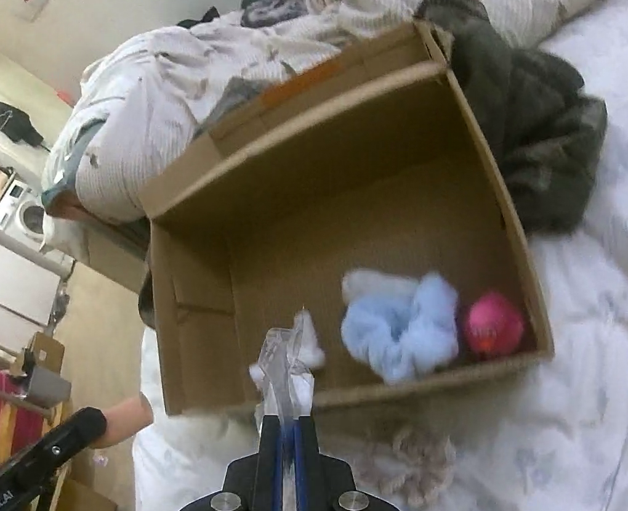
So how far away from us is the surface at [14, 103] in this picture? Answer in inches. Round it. 94 inches.
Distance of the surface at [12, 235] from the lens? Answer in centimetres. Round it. 215 centimetres.
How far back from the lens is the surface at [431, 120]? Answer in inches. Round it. 10 inches.
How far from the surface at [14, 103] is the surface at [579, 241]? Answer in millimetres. 3822 millimetres.
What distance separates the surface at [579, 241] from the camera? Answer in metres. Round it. 0.26 metres.
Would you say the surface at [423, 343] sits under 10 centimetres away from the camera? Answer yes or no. No.
